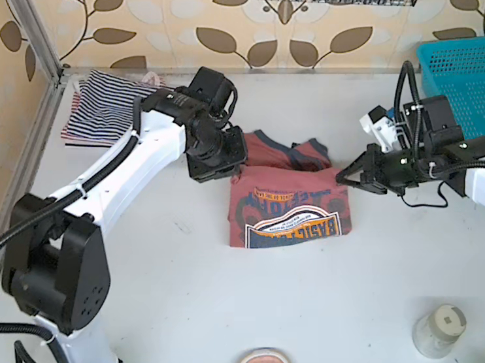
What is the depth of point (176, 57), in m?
1.233
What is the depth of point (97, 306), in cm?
51.4
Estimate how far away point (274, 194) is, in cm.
83.1
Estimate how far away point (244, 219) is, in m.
0.885
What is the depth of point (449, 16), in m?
1.131
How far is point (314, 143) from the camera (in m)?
1.077
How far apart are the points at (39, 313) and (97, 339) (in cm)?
10.0
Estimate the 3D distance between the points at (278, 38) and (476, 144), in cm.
64.0
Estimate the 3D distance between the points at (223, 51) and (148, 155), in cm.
69.5
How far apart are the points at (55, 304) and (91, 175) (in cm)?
13.1
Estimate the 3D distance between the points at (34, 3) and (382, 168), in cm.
86.9
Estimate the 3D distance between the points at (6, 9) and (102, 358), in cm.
79.4
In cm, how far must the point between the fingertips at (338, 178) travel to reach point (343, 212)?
7.1
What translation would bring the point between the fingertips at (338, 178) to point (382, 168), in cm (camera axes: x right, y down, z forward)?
5.3, -2.6, -8.8
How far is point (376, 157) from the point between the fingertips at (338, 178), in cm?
10.7
